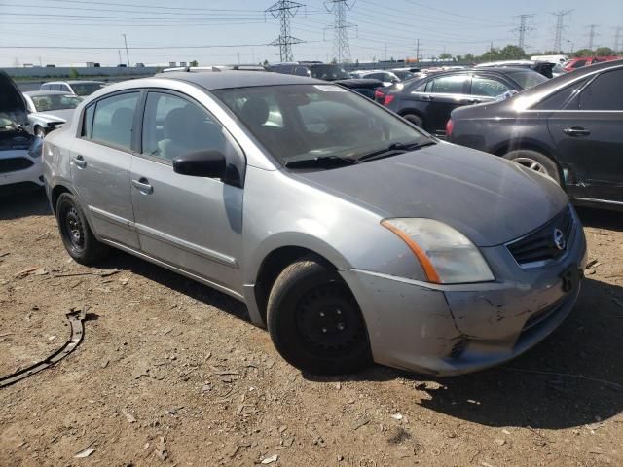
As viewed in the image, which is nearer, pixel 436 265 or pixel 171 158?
pixel 436 265

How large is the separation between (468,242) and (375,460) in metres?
1.07

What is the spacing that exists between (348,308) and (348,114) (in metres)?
1.64

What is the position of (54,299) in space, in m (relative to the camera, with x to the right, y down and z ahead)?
(-2.02, 0.52, 4.14)

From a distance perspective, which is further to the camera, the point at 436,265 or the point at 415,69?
the point at 415,69

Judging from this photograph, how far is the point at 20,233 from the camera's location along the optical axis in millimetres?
6059

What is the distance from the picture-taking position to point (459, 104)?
873 cm

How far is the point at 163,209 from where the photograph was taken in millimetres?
3535

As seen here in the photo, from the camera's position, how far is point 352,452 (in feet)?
7.74

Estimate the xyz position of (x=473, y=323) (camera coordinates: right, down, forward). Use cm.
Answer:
(74, 41, 240)

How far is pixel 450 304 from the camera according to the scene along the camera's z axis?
7.78 feet

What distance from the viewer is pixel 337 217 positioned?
2.63m

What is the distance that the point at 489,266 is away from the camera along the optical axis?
243cm

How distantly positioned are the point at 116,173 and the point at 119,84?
86 cm

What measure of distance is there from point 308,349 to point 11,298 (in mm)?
2740

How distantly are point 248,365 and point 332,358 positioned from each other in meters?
0.54

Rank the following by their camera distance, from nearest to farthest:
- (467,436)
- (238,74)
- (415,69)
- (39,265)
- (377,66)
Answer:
(467,436) → (238,74) → (39,265) → (415,69) → (377,66)

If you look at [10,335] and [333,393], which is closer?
[333,393]

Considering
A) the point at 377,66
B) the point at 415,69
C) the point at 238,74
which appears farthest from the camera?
the point at 377,66

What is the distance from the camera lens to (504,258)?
97.1 inches

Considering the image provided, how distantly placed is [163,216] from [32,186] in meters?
5.02

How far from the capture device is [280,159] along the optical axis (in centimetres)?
305

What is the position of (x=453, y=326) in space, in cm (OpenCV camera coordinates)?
(64, 42, 240)
